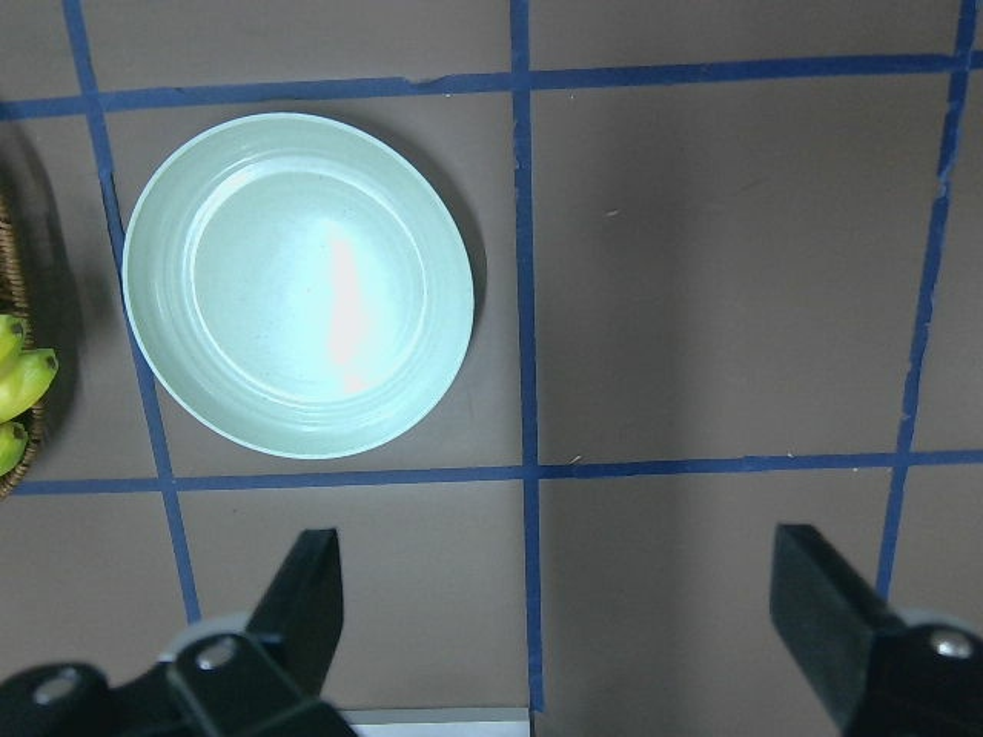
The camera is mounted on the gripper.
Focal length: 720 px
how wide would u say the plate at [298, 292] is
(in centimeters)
19.8 centimeters

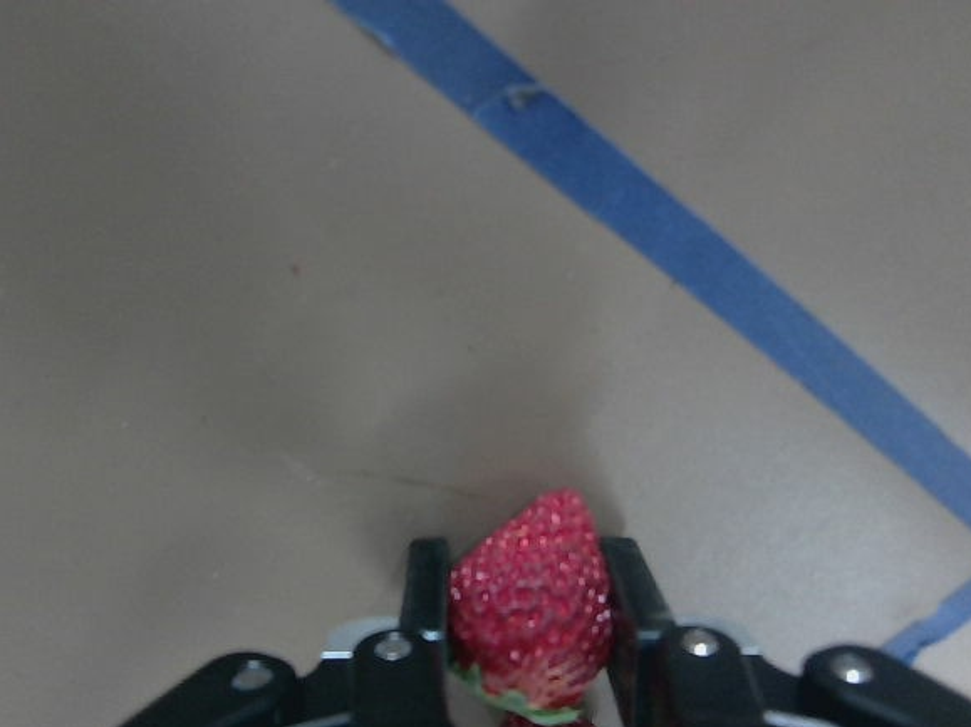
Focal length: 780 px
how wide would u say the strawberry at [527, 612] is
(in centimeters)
2.6 centimeters

